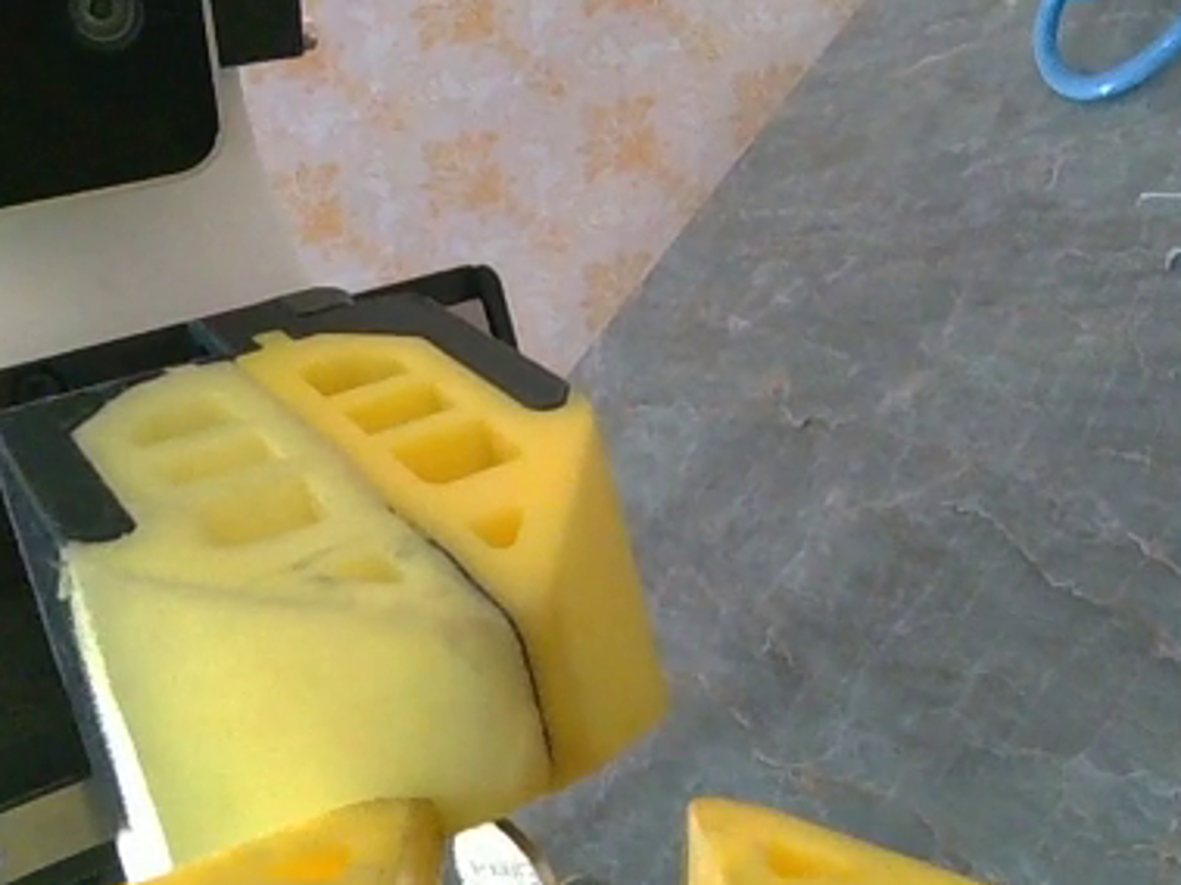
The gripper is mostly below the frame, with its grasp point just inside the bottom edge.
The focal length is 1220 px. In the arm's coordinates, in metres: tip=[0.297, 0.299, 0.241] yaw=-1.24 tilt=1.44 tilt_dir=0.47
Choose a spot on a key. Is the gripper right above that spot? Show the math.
Key: pixel (515, 858)
Going straight down, the gripper lands at: (559, 856)
Offset right in the image ≈ -0.010 m
Offset up in the image ≈ 0.007 m
Image right, in the arm's axes = (cos(yaw), sin(yaw)) = (cos(-1.24), sin(-1.24)) = (0.325, -0.946)
Image up, in the arm's axes = (-sin(yaw), cos(yaw)) = (0.946, 0.325)
Move = offset right · image right + offset up · image up = -0.010 · (0.325, -0.946) + 0.007 · (0.946, 0.325) = (0.003, 0.012) m
Target = tip + move = (0.297, 0.299) + (0.003, 0.012) = (0.300, 0.311) m
Length of the move = √(0.003² + 0.012²) = 0.012 m
Lined up (within 0.02 m)? 0.012 < 0.02, so yes
